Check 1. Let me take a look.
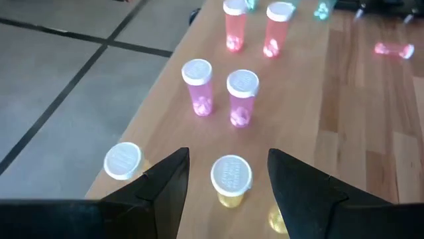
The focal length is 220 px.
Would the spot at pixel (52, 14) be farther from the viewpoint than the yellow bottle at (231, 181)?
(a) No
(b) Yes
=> b
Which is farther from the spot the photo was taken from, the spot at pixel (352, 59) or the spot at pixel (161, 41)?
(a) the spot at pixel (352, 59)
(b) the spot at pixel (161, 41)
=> b
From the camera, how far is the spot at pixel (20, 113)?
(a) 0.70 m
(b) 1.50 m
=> b
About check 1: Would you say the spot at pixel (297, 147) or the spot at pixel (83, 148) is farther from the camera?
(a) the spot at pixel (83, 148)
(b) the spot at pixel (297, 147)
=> a
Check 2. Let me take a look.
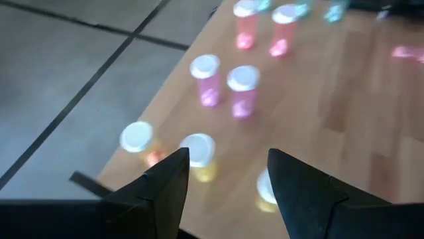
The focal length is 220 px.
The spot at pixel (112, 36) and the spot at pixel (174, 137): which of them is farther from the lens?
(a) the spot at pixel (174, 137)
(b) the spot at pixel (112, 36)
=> b
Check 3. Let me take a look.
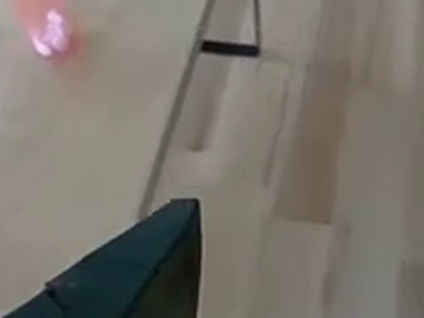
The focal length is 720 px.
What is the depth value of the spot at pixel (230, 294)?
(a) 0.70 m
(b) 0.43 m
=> b
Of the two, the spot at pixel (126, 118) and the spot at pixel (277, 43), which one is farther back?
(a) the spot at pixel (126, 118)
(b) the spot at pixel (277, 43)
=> b
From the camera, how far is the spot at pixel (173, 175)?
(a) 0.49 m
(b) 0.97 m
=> a
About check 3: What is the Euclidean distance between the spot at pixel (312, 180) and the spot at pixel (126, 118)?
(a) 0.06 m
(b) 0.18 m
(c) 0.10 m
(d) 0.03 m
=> b
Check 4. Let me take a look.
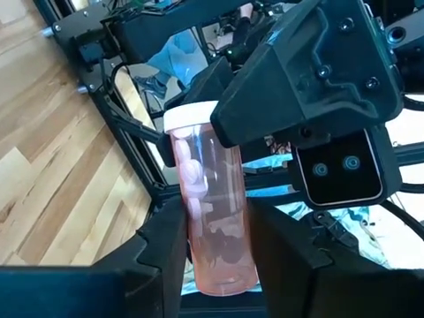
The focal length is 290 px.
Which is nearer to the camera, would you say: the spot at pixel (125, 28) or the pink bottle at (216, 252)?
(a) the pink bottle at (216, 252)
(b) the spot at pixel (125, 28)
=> a
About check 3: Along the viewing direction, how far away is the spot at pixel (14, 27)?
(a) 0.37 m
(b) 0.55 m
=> a
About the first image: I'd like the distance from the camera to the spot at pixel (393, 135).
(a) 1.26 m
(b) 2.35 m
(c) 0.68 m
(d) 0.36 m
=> d
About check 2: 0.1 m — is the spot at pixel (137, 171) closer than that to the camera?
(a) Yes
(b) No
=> b
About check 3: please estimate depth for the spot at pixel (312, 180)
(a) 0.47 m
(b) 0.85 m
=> a
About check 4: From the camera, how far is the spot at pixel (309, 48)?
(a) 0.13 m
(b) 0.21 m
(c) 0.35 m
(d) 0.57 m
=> a
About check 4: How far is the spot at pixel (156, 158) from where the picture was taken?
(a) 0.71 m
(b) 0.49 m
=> a
